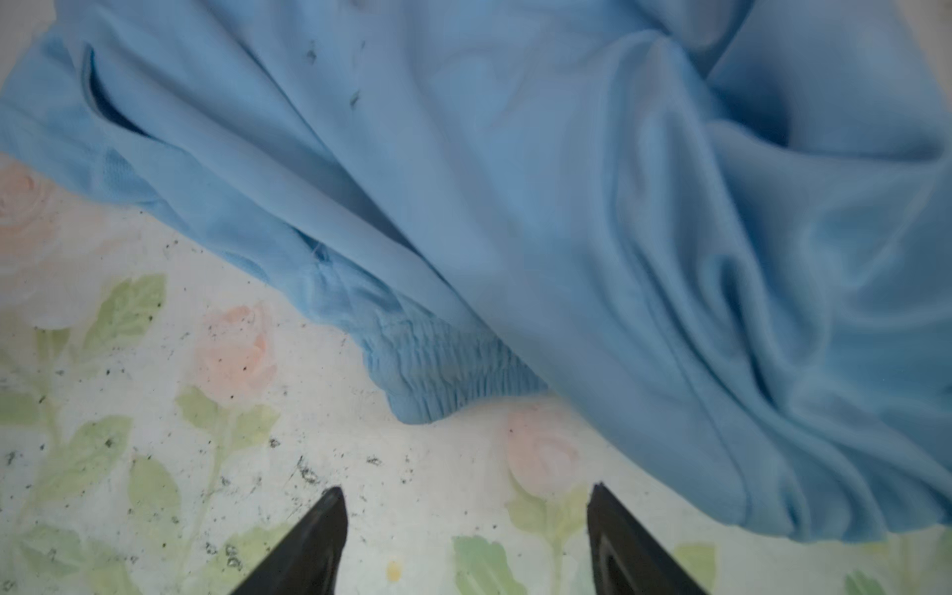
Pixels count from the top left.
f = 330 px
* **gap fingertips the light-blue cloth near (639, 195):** 10.1 cm.
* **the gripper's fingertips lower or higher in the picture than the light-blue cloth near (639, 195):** Lower.
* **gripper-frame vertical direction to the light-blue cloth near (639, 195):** Up.
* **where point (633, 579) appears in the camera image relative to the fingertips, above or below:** Below.
